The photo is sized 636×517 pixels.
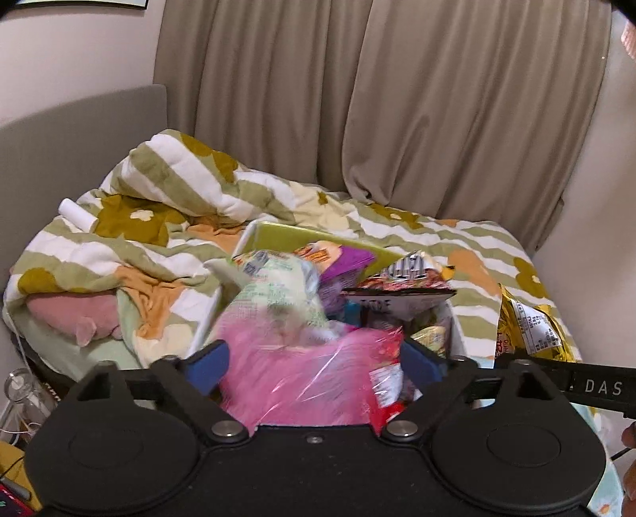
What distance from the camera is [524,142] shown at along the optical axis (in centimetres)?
107.2

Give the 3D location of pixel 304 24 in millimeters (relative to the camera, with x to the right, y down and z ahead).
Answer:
(-49, -1078, 935)

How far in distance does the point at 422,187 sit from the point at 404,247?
0.458 m

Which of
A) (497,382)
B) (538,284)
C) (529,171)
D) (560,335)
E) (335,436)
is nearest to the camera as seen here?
(335,436)

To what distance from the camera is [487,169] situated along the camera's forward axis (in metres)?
1.214

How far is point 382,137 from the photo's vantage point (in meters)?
1.183

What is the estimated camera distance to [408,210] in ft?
4.590

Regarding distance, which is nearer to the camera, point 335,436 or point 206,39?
point 335,436

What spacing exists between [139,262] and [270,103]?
101.3 cm

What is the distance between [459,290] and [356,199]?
0.582 metres

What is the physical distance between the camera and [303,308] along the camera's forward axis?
0.214 m

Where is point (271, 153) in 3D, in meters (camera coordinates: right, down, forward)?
(-0.221, -0.608, 1.378)

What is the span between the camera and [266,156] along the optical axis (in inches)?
55.42

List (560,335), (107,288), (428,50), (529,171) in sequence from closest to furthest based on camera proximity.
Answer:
(560,335) → (107,288) → (428,50) → (529,171)

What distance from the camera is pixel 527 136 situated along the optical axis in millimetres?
1046

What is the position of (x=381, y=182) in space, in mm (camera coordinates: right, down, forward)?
(309, -434, 1319)

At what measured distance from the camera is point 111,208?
27.51 inches

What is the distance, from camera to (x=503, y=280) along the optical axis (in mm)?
1020

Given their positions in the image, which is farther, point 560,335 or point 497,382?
point 560,335

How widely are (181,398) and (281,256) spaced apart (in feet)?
0.562

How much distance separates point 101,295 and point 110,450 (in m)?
0.639

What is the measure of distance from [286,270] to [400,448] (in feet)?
0.590
